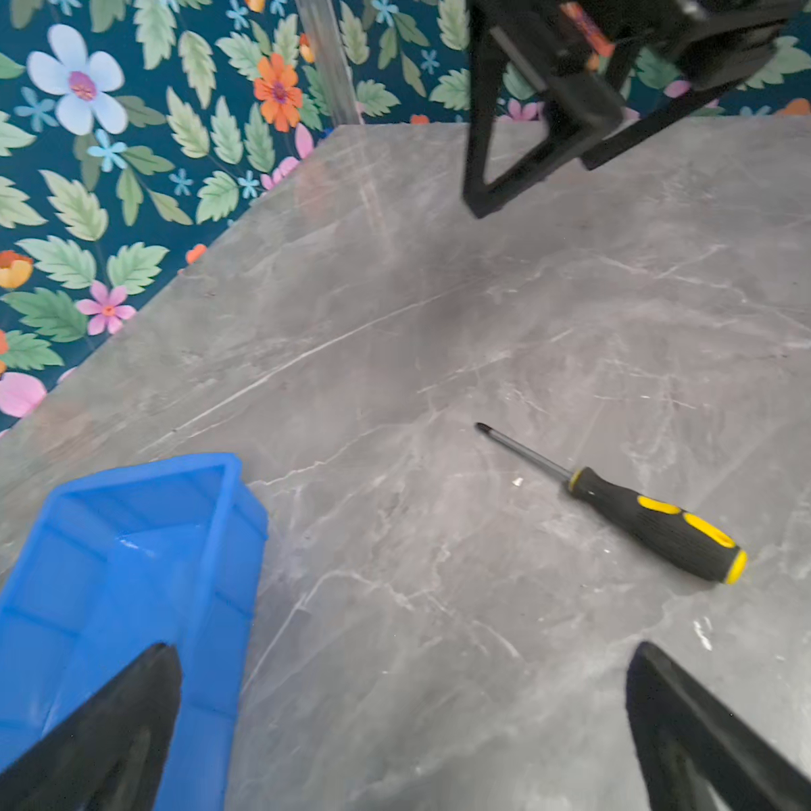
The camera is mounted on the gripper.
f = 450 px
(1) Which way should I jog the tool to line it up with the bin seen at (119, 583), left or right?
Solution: Left, as far as I can tell.
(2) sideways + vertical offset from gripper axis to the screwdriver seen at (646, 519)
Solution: It's 5.0 inches to the right and 2.6 inches down.
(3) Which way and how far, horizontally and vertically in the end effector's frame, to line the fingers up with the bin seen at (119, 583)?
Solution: In the gripper frame, pointing the fingers straight at the bin seen at (119, 583) calls for a shift of 7.6 inches to the left and 5.9 inches down.
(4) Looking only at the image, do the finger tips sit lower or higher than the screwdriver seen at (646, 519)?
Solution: In the image, the finger tips appear lower than the screwdriver seen at (646, 519).
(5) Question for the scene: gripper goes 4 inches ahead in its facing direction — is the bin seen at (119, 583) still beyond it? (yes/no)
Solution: Yes.
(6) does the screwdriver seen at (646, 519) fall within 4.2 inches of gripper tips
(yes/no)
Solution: No.
